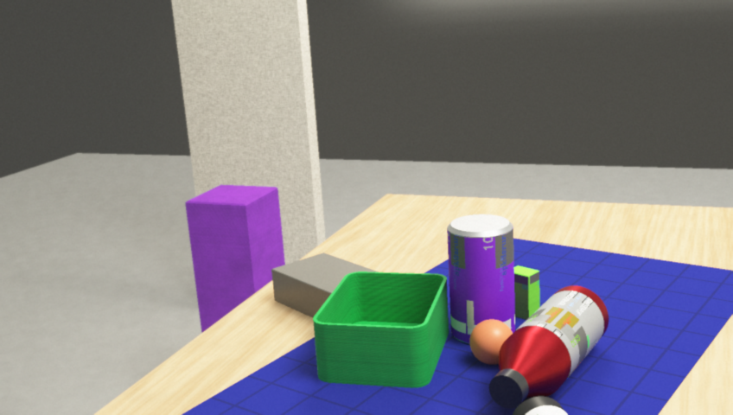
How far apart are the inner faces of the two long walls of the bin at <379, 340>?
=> approx. 10.3 cm
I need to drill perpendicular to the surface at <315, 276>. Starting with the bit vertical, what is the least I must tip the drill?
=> approx. 0°
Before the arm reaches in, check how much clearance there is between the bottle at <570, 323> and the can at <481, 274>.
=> approx. 3.0 cm
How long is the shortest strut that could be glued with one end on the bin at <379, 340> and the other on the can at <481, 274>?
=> approx. 0.3 cm
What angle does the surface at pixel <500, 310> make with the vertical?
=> approx. 0°
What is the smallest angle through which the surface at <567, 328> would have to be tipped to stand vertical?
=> approx. 49°
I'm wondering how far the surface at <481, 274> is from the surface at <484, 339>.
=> approx. 6.7 cm
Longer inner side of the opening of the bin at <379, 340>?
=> approx. 13.3 cm
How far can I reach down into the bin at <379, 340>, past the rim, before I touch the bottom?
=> approx. 5.7 cm
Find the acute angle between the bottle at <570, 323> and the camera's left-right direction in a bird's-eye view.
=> approx. 57°
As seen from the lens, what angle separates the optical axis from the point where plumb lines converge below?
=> approx. 74°
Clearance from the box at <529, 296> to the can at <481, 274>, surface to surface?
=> approx. 2.4 cm
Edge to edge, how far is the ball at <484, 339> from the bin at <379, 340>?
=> approx. 3.1 cm
